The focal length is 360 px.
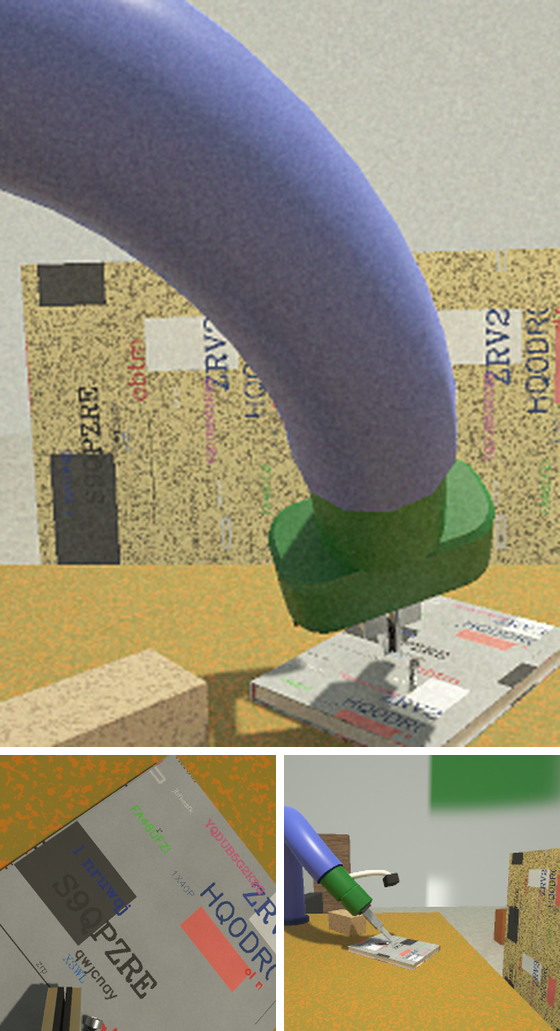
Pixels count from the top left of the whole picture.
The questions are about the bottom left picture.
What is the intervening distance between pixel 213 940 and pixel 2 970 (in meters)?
0.088

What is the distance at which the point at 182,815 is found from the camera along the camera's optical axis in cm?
16.6

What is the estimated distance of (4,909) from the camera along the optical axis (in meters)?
0.128

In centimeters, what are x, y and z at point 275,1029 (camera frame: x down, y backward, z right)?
(6.3, -17.4, 6.3)

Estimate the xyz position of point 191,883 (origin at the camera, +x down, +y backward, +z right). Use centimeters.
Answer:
(-0.4, -16.0, 2.3)

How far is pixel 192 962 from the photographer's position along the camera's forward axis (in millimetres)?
153

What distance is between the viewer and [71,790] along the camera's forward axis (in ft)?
0.527

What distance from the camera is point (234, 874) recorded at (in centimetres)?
16.9

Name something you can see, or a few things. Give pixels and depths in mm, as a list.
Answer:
- book [99,926]: 141 mm

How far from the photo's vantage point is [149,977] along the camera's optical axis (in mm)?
144

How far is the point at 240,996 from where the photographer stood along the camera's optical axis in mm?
158

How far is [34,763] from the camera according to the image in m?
0.157
